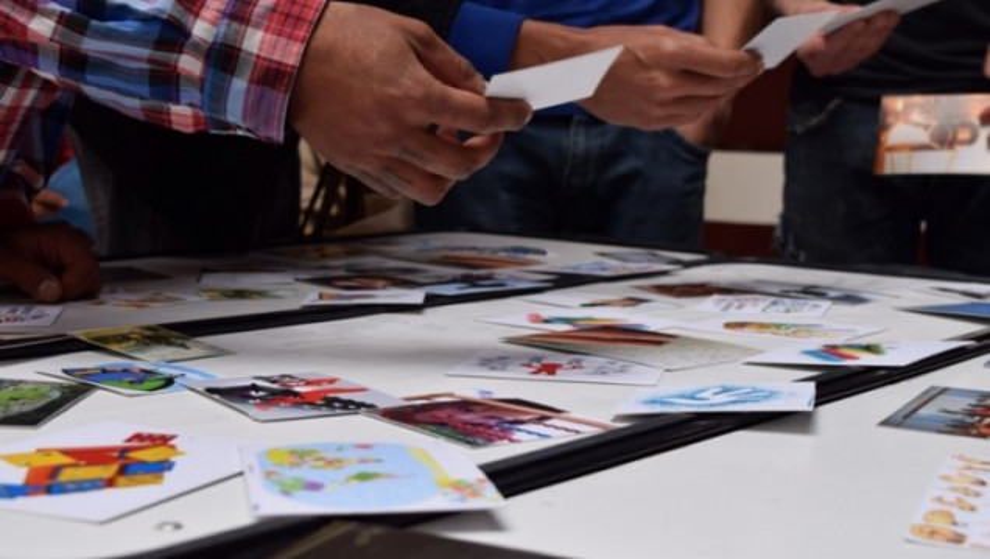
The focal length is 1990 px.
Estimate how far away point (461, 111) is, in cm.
150.4
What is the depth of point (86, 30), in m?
1.51
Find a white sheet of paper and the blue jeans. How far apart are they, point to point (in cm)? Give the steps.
White sheet of paper: pixel (719, 399), depth ≈ 134.6 cm
Blue jeans: pixel (584, 186), depth ≈ 238.7 cm
Difference across the image ≈ 19.8 cm
Depth difference = 238.7 − 134.6 = 104.1 cm
Distance = √(difference across the image² + depth difference²) = √(19.8² + 104.1²) = 106.0 cm
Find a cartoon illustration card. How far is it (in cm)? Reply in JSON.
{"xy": [363, 478], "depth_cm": 116.9}
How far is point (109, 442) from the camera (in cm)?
124.2
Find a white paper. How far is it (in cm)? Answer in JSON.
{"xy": [554, 80], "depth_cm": 152.1}
